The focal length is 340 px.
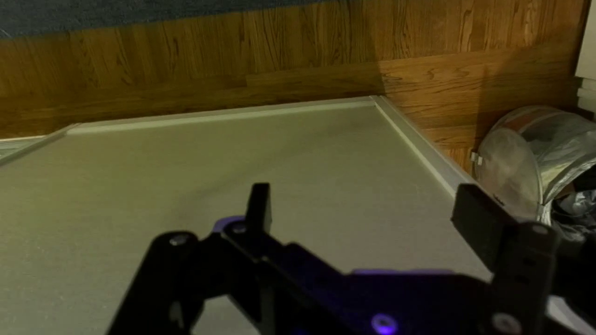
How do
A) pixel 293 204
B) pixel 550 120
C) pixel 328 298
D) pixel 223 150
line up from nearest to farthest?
pixel 328 298 → pixel 293 204 → pixel 223 150 → pixel 550 120

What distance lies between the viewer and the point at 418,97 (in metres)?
1.489

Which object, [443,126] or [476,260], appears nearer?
[476,260]

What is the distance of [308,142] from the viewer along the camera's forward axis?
3.364ft

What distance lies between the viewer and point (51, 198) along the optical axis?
83.6 cm

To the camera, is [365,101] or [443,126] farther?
[443,126]

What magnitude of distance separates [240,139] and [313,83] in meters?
0.507

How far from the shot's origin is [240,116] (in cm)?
140.1

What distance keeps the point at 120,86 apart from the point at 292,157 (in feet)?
3.302

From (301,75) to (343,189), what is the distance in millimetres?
867

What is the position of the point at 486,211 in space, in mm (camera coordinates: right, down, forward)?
(73, 17, 134)

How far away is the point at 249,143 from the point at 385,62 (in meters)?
0.726

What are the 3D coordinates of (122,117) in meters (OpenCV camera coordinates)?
(-0.805, -0.231, 1.549)

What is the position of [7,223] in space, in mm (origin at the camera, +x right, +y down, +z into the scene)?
(-627, 118, 733)

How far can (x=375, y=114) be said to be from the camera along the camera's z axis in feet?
4.038

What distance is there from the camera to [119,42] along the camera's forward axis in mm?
1421

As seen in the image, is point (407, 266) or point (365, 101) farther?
point (365, 101)

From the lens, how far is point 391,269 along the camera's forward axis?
0.480 metres

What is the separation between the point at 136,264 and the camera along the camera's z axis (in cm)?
55.1

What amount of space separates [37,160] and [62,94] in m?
0.518

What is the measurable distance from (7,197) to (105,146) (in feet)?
1.216

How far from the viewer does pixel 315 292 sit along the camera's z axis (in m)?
0.080

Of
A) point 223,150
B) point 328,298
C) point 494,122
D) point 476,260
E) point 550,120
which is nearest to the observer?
point 328,298
